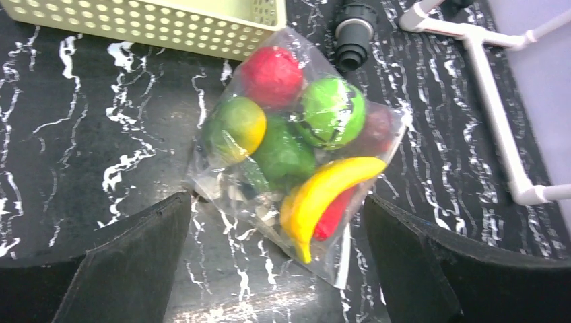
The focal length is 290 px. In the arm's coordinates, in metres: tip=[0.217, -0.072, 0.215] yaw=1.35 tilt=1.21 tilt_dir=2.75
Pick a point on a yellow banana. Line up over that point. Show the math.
Yellow banana: pixel (343, 173)
Going straight down, the gripper lands at: (203, 228)
Gap right in the image ≈ 0.140 m
Gap up in the image ≈ 0.061 m
Image right, in the arm's axes = (cos(yaw), sin(yaw)) = (cos(1.35), sin(1.35)) = (0.219, 0.976)
Image up, in the arm's axes = (-sin(yaw), cos(yaw)) = (-0.976, 0.219)
Move = gap right · image right + gap up · image up = 0.140 · (0.219, 0.976) + 0.061 · (-0.976, 0.219) = (-0.029, 0.150) m
Goal = tip + move = (0.217, -0.072) + (-0.029, 0.150) = (0.188, 0.078) m
Length of the move = √((-0.029)² + 0.150²) = 0.153 m
Lined up before moving (within 0.02 m)? 0.153 ≥ 0.02, so no
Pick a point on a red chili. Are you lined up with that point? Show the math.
Red chili: pixel (332, 217)
Going straight down, the gripper lands at: (203, 228)
Gap right in the image ≈ 0.142 m
Gap up in the image ≈ 0.015 m
Image right, in the arm's axes = (cos(yaw), sin(yaw)) = (cos(1.35), sin(1.35)) = (0.219, 0.976)
Image up, in the arm's axes = (-sin(yaw), cos(yaw)) = (-0.976, 0.219)
Move = gap right · image right + gap up · image up = 0.142 · (0.219, 0.976) + 0.015 · (-0.976, 0.219) = (0.016, 0.142) m
Goal = tip + move = (0.217, -0.072) + (0.016, 0.142) = (0.233, 0.070) m
Length of the move = √(0.016² + 0.142²) = 0.143 m
Lined up (within 0.02 m)? 0.143 ≥ 0.02, so no
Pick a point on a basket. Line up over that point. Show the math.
Basket: pixel (219, 28)
Going straight down, the gripper lands at: (203, 228)
Gap right in the image ≈ -0.010 m (measured parallel to the ground, though from here the point appears right of the landing spot)
Gap up in the image ≈ 0.220 m
Image right, in the arm's axes = (cos(yaw), sin(yaw)) = (cos(1.35), sin(1.35)) = (0.219, 0.976)
Image up, in the arm's axes = (-sin(yaw), cos(yaw)) = (-0.976, 0.219)
Move = gap right · image right + gap up · image up = -0.010 · (0.219, 0.976) + 0.220 · (-0.976, 0.219) = (-0.217, 0.038) m
Goal = tip + move = (0.217, -0.072) + (-0.217, 0.038) = (0.000, -0.034) m
Length of the move = √((-0.217)² + 0.038²) = 0.220 m
Lined up before moving (within 0.02 m)? 0.220 ≥ 0.02, so no
